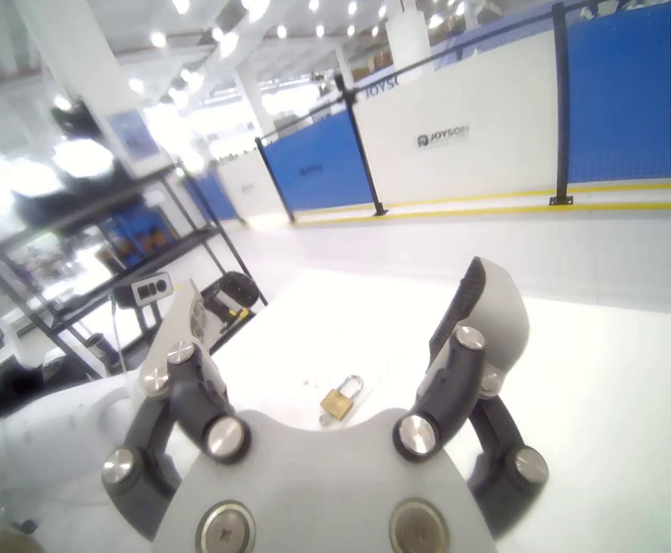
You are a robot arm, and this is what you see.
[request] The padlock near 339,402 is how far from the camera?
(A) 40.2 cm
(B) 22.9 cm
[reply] A
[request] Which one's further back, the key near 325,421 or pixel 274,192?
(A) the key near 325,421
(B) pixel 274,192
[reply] B
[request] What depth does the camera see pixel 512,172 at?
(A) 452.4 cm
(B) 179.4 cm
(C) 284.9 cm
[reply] B
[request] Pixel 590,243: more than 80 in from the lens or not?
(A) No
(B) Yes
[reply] A
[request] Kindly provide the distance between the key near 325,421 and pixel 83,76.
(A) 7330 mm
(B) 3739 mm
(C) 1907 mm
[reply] B
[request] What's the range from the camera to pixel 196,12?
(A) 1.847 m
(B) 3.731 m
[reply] B
